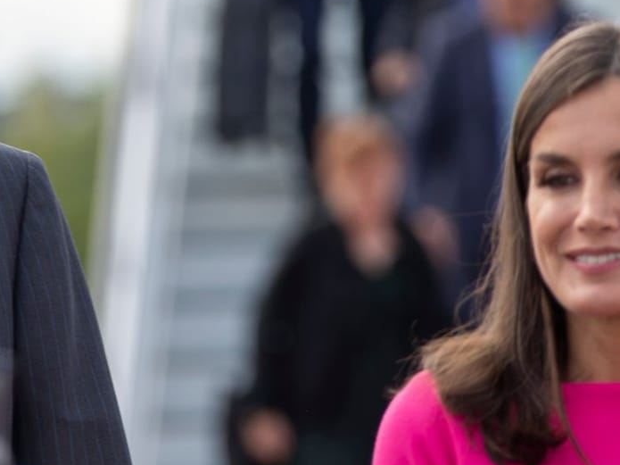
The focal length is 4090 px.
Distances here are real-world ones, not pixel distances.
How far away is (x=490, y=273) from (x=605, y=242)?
0.77m

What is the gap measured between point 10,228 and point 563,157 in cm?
93

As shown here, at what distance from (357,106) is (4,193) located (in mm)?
14165

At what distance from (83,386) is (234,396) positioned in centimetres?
883

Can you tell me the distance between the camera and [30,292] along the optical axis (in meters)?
4.87

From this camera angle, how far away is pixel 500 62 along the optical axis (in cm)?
1378

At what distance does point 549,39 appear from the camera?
1394 cm

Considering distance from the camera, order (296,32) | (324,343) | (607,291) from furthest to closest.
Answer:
(296,32)
(324,343)
(607,291)

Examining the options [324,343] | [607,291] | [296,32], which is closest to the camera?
[607,291]

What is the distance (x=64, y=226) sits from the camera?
16.4 feet

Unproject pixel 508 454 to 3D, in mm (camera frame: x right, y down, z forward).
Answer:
(253, 284, 5242)

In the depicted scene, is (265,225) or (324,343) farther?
(265,225)

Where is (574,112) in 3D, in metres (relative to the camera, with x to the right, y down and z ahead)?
(0.36, -0.16, 5.53)

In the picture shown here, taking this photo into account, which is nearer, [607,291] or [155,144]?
[607,291]

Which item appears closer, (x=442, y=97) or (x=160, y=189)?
(x=442, y=97)

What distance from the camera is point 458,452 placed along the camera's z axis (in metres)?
5.32

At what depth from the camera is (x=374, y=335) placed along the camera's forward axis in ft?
43.3

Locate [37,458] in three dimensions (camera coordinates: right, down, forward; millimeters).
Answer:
(-320, 265, 4796)

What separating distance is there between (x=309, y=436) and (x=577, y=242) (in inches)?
310

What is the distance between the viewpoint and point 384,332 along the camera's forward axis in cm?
1319

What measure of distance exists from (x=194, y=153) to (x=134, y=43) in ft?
1.95

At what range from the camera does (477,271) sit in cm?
1401

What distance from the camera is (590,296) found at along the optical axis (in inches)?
213
